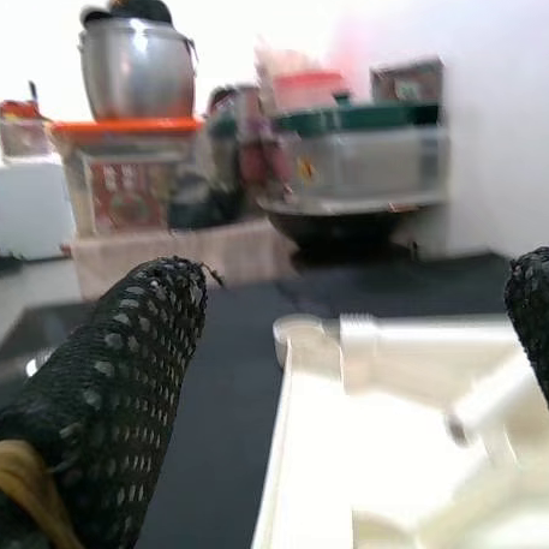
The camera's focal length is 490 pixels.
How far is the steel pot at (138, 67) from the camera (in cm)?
106.4
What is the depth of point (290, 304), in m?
0.664
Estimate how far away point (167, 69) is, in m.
1.082
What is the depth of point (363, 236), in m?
0.963
